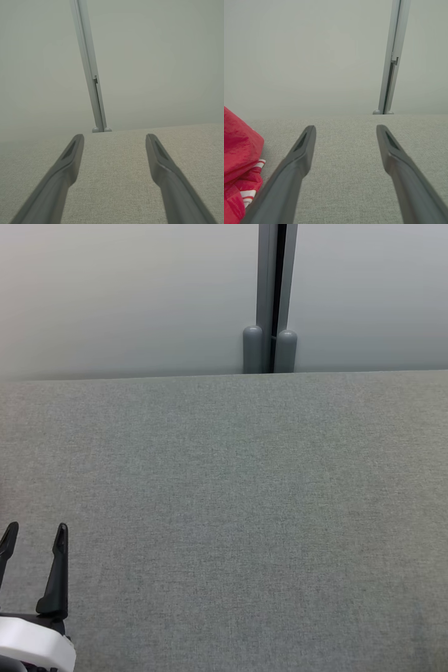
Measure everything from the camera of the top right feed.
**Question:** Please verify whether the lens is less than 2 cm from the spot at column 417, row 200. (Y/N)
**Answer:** N

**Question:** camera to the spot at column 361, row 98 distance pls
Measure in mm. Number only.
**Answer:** 766

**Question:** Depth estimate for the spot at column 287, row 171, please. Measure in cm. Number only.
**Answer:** 7.2

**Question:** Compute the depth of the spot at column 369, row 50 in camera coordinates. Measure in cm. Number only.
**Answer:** 66.8

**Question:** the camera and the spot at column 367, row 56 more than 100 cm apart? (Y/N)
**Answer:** N

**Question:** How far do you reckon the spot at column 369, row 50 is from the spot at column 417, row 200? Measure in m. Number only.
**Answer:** 0.694

